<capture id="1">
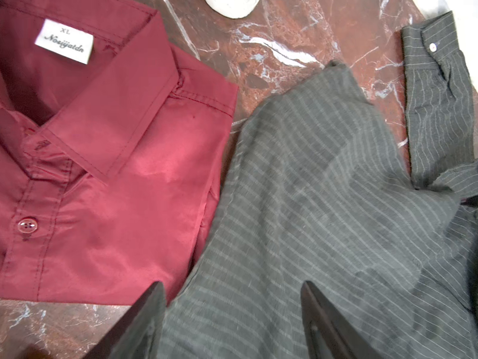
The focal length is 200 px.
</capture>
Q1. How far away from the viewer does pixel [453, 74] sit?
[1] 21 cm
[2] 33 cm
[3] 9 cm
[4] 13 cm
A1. [2] 33 cm

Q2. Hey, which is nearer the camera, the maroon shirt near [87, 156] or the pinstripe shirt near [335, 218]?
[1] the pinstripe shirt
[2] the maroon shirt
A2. [2] the maroon shirt

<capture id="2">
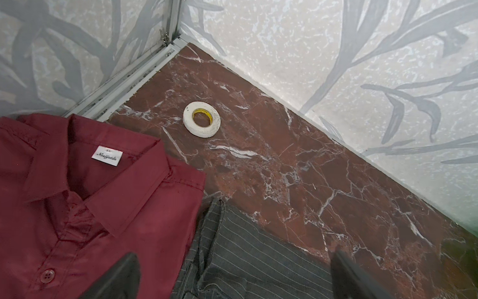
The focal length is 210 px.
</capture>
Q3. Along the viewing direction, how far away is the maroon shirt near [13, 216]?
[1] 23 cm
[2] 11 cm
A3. [1] 23 cm

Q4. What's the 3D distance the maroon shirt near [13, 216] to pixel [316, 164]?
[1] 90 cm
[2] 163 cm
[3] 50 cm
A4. [3] 50 cm

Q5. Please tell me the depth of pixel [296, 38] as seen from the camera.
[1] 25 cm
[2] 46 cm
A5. [2] 46 cm

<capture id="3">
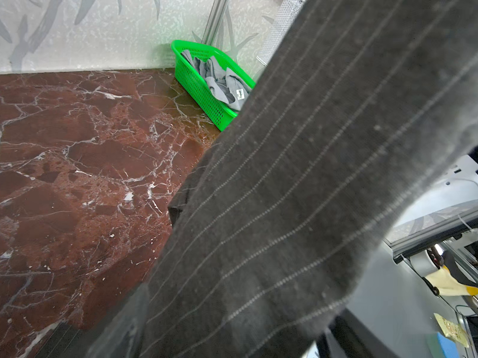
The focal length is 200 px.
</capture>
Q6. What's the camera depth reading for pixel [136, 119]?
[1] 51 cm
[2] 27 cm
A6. [1] 51 cm

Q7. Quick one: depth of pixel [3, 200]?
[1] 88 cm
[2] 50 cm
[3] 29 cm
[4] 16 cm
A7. [3] 29 cm

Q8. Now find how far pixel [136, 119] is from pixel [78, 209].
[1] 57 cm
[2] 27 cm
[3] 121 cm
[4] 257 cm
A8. [2] 27 cm

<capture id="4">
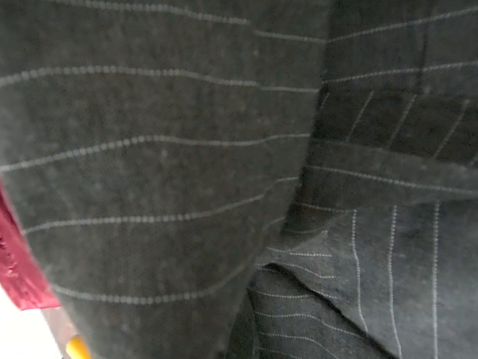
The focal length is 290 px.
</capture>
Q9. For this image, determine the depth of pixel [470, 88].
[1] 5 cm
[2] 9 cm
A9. [2] 9 cm

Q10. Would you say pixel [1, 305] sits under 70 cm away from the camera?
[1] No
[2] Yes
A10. [2] Yes

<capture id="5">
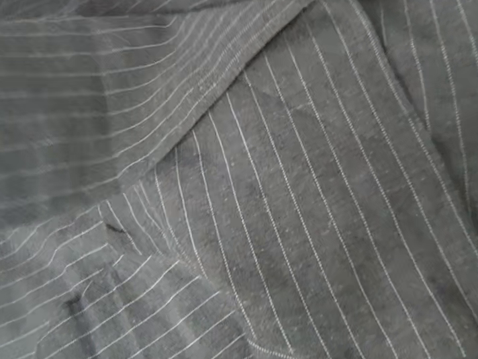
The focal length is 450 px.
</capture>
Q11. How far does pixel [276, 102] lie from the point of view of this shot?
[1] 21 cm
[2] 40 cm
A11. [1] 21 cm

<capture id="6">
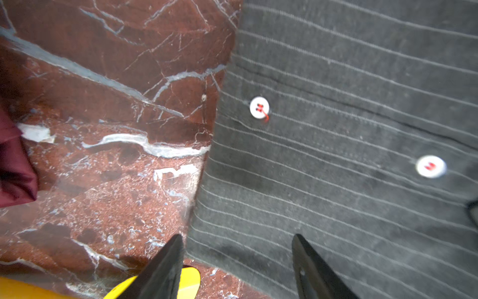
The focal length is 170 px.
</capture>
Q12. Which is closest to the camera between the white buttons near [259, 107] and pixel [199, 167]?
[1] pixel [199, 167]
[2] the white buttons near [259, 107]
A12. [2] the white buttons near [259, 107]

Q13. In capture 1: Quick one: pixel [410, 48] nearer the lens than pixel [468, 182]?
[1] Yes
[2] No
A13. [1] Yes

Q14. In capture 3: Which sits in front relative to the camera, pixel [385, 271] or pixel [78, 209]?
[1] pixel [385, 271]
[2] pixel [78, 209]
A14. [2] pixel [78, 209]

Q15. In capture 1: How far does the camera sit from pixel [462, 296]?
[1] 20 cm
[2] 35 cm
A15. [2] 35 cm

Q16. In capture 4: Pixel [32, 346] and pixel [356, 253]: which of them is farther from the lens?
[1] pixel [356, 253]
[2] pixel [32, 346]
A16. [2] pixel [32, 346]

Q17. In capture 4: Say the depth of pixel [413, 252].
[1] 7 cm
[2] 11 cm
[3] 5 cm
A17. [2] 11 cm

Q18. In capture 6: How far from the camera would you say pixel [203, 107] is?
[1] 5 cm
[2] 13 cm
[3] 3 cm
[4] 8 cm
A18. [2] 13 cm

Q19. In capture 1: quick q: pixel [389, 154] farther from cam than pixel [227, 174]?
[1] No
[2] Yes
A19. [2] Yes

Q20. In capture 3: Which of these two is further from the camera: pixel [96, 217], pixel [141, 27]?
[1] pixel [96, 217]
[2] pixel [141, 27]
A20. [2] pixel [141, 27]

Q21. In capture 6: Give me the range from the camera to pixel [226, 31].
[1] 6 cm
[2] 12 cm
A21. [2] 12 cm

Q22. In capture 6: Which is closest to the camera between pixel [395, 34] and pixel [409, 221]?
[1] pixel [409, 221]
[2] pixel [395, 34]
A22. [2] pixel [395, 34]

